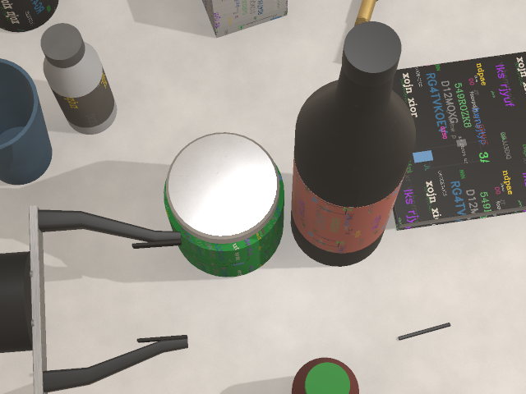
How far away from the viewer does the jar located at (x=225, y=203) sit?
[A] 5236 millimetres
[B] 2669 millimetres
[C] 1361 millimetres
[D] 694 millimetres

[D]

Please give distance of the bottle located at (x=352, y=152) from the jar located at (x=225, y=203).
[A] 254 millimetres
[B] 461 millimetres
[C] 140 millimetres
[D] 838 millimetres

[C]

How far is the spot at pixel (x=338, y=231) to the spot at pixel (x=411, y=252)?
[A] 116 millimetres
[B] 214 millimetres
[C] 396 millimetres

[A]

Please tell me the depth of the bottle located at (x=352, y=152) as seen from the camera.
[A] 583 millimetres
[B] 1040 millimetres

[A]

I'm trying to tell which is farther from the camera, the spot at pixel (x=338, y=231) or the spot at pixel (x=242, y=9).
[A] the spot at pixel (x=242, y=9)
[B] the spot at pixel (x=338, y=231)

[A]

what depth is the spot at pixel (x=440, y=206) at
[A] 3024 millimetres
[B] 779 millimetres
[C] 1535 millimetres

[B]

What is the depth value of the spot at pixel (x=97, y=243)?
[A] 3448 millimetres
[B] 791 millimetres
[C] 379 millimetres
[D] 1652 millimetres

[B]

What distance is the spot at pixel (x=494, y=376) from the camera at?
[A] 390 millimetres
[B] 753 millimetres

[B]

